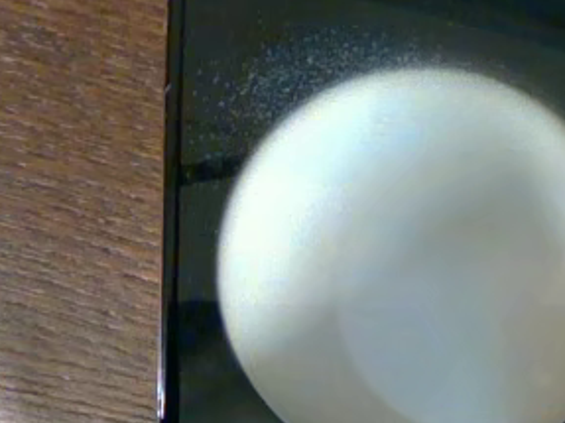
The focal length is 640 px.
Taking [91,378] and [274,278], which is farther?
[91,378]

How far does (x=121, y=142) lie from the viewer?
0.342 feet

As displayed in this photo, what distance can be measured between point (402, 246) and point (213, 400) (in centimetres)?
3.3

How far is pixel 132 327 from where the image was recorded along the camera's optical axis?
105 mm

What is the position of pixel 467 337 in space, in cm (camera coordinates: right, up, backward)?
(2.4, -1.6, -8.0)

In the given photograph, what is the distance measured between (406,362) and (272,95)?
0.039 meters

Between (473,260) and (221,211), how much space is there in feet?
0.109

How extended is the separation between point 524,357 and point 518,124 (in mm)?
30

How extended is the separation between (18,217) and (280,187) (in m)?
0.047

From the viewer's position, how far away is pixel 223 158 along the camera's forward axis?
0.087 metres

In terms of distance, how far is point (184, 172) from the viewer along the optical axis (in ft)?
0.292

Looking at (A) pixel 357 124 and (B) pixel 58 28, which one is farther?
(B) pixel 58 28

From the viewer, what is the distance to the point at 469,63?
0.264 ft

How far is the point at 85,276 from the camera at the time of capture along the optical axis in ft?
0.350

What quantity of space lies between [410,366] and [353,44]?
1.68 inches

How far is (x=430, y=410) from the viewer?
8.3 cm

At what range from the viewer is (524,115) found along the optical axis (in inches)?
3.04

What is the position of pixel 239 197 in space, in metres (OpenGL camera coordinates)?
(-0.005, 0.002, -0.086)

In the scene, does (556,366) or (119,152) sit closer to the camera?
(556,366)

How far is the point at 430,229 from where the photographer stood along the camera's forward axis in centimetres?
7.9

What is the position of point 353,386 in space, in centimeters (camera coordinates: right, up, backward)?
(1.0, -2.3, -8.4)
